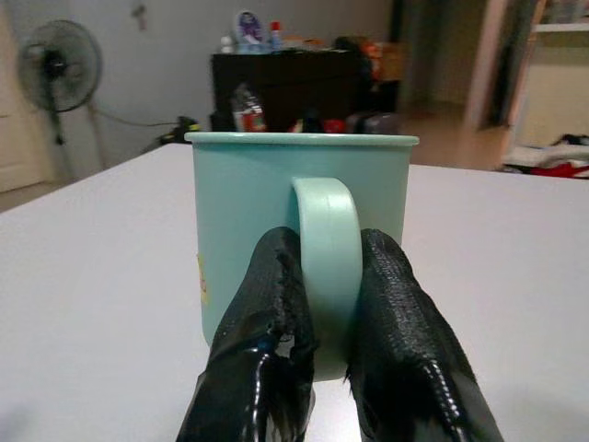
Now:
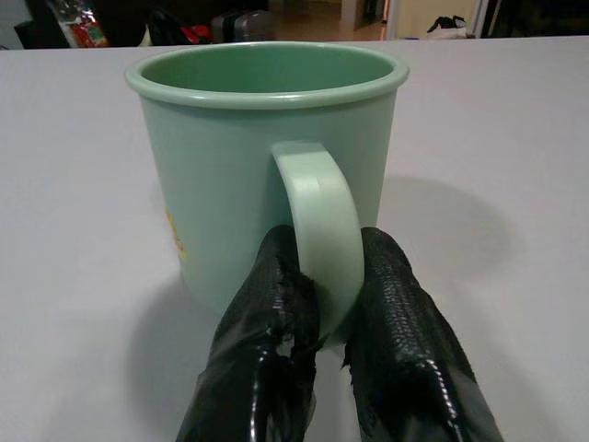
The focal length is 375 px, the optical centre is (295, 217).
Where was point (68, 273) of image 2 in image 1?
hidden
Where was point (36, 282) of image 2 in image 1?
hidden
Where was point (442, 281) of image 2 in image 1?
[481, 330]
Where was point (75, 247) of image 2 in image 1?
hidden
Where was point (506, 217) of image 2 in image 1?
[530, 309]
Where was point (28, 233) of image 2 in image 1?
hidden
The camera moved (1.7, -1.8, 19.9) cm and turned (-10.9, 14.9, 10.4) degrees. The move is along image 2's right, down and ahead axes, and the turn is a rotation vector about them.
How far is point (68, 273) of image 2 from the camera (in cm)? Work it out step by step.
In image 1: hidden, so can't triangulate
Depth ≈ 16.1 cm
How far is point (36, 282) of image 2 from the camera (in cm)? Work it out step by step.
In image 1: hidden, so can't triangulate
Depth ≈ 15.8 cm
